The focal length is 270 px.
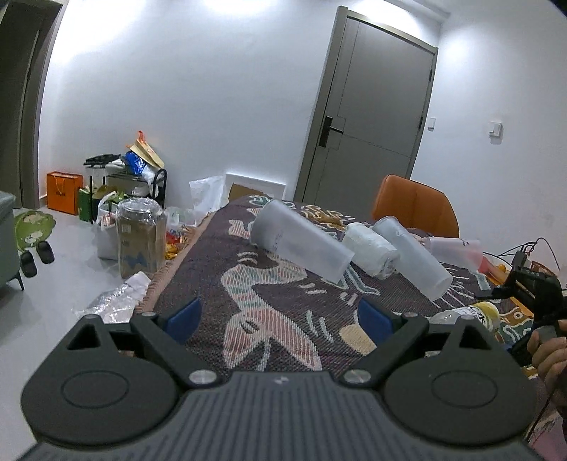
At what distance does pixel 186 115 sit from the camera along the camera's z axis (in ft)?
5.527

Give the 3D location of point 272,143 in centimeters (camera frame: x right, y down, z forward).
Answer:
(-6.3, -66.9, 179.5)

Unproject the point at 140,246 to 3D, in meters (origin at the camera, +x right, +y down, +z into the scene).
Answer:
(-0.738, 0.047, 1.255)

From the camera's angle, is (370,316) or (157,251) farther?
(157,251)

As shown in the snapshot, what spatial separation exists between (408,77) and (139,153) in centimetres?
210.0

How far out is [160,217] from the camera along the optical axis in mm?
1293

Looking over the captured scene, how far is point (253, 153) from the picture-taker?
182.0 centimetres

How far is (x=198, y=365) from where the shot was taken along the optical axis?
64mm

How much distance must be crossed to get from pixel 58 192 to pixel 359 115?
256.2cm

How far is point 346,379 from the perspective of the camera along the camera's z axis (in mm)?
59

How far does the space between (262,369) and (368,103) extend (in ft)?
6.400

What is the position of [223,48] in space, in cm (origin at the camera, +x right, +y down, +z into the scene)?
(-40.9, -134.9, 150.3)

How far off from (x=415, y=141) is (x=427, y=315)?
1.873 meters

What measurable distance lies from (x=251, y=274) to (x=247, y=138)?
63.68 inches

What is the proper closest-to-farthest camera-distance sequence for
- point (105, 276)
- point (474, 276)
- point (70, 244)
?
point (474, 276), point (105, 276), point (70, 244)

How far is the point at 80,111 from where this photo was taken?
5.127 feet

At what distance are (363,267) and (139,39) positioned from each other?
2.228 m

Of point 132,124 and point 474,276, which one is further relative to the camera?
point 132,124

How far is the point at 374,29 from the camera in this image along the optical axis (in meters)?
1.454

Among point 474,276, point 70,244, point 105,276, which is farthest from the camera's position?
point 70,244

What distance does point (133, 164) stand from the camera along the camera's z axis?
157.9 cm

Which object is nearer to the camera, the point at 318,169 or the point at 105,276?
the point at 105,276

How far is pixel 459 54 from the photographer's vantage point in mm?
1204
